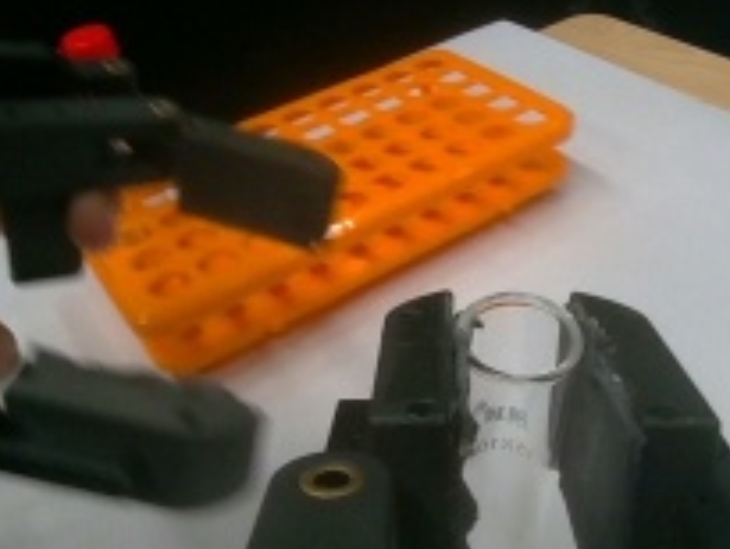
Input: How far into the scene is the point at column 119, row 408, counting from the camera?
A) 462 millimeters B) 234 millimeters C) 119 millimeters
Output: C)
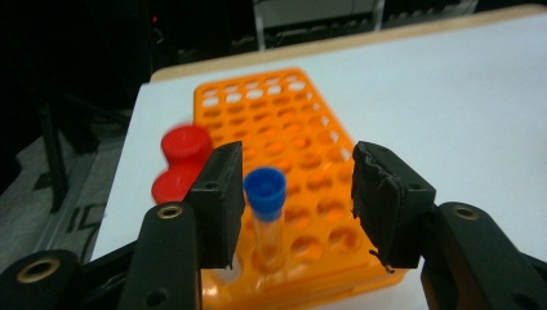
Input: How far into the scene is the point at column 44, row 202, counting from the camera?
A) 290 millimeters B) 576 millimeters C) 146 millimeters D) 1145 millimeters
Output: D)
